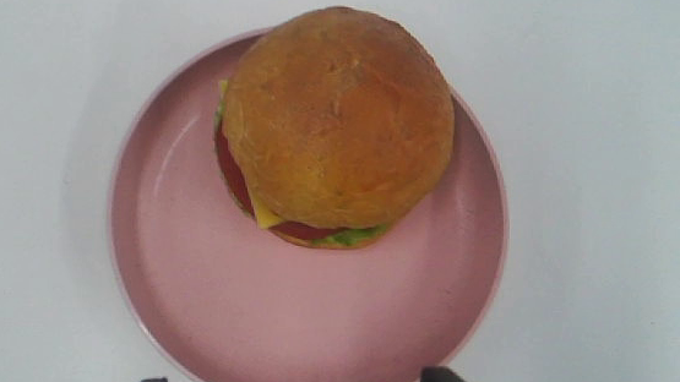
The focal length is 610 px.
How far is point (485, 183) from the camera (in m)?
0.330
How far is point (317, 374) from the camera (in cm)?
33.0
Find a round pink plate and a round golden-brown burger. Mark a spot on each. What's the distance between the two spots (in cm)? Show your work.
Round pink plate: at (300, 339), depth ~ 33.4 cm
Round golden-brown burger: at (336, 121), depth ~ 25.1 cm
Gap in the image plane ~ 10.2 cm
Depth gap = 33.4 - 25.1 = 8.3 cm
Distance = sqrt(gap in the image plane**2 + depth gap**2) = sqrt(10.2**2 + 8.3**2) = 13.2 cm
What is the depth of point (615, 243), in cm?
35.7
